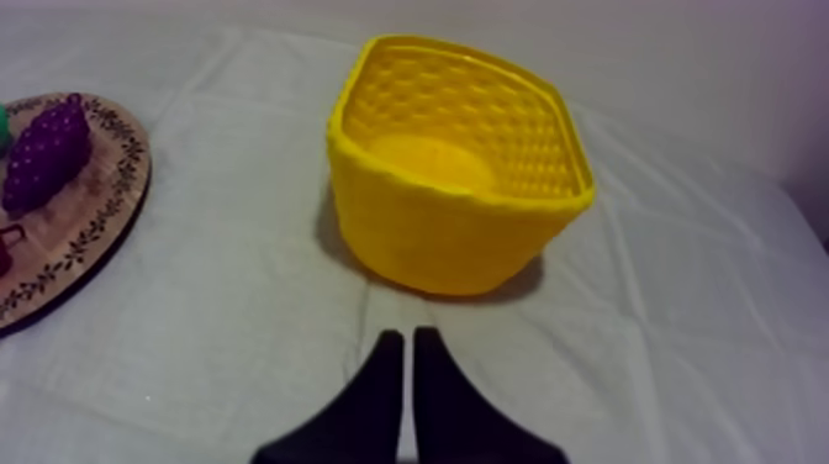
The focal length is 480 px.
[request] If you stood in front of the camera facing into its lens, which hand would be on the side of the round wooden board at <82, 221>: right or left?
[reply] right
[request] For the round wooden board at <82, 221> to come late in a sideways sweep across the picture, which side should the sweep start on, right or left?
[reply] right
